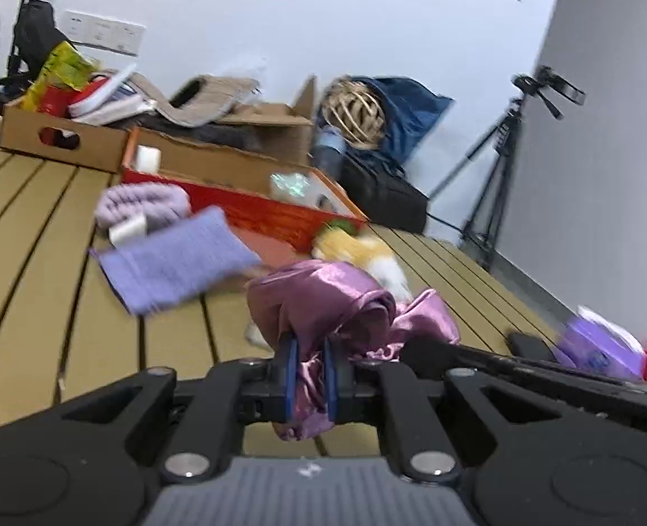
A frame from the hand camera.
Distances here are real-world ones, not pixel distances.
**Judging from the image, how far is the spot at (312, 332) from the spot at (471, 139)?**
Estimated: 5.1 feet.

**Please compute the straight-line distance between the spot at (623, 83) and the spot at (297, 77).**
About 6.9 feet, straight-line.

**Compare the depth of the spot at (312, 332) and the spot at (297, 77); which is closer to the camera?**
The closer one is the spot at (312, 332).

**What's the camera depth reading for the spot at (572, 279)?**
The spot at (572, 279) sits about 7.3 feet away.

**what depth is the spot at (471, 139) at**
The depth is 4.9 feet.

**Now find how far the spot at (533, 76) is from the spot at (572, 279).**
4.3 feet or so.

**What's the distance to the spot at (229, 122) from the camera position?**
The spot at (229, 122) sits about 2.5 feet away.

